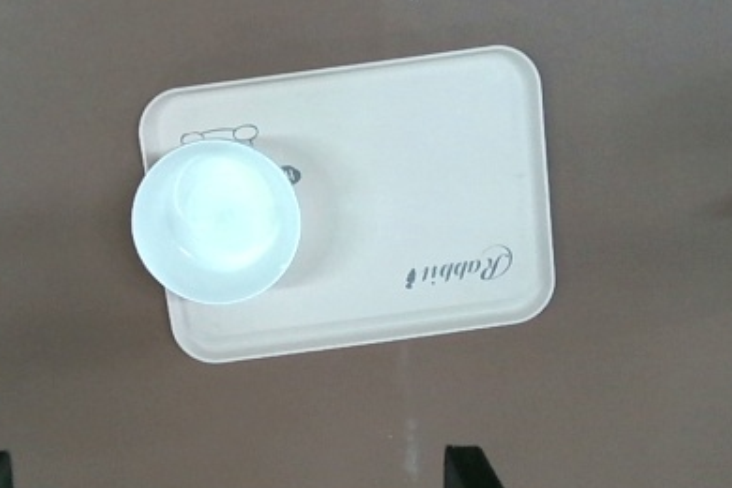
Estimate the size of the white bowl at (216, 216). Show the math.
True size ≈ 11.9 cm
Edges: (132, 222), (299, 222)
Apparent size = 299 - 132 = 167 px
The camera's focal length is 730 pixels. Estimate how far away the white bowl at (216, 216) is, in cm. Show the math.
Distance from the camera = focal length × true size / apparent size = 730 × 11.9 / 167 = 52.0 cm
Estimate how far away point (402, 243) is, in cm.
57.6
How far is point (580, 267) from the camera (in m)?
0.581
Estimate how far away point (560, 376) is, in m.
0.596
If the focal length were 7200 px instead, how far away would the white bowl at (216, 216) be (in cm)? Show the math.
Distance from the camera = focal length × true size / apparent size = 7200 × 11.9 / 167 = 513.1 cm
